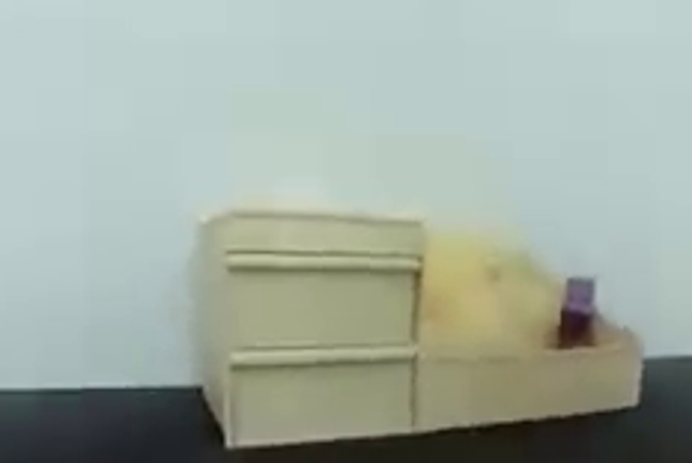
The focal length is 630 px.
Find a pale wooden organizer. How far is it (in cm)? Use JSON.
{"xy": [308, 303], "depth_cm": 39.4}
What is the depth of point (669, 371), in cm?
72.0
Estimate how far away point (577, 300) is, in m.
0.532
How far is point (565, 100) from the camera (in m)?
0.715
